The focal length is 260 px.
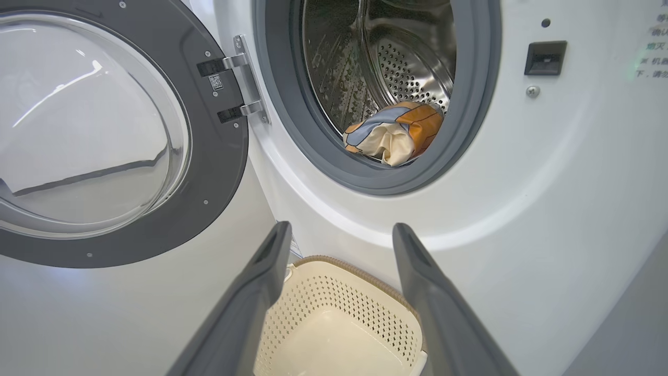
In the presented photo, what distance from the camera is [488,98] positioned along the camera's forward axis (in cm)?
19.4

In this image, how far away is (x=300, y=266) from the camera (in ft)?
1.548

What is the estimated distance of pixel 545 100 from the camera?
16.8 centimetres

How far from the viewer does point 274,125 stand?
1.431 feet

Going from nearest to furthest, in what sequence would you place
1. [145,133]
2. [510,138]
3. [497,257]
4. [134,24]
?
[510,138]
[497,257]
[134,24]
[145,133]

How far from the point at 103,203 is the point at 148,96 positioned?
182mm

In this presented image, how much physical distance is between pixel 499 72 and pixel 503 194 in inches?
3.92

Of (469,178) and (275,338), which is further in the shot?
(275,338)

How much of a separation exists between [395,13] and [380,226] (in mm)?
424

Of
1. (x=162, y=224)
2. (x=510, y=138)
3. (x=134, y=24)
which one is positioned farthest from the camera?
(x=162, y=224)

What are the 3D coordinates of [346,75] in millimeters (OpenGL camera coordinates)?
(26, 227, -525)

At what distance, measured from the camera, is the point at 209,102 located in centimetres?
38.5

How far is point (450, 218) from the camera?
0.269 meters

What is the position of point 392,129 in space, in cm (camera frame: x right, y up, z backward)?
(8.4, 8.1, -36.9)

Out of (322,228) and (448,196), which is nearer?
(448,196)

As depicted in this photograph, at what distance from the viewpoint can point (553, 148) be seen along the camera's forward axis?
17.3 cm

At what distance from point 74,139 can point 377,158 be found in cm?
42.6

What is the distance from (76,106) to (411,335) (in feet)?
1.830

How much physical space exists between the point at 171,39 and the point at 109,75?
93 mm

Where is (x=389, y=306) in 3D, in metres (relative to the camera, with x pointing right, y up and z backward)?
(0.085, -0.189, -0.391)

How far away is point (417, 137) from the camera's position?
35.4cm

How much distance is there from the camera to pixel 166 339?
51.9 centimetres

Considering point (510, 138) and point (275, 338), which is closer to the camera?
point (510, 138)
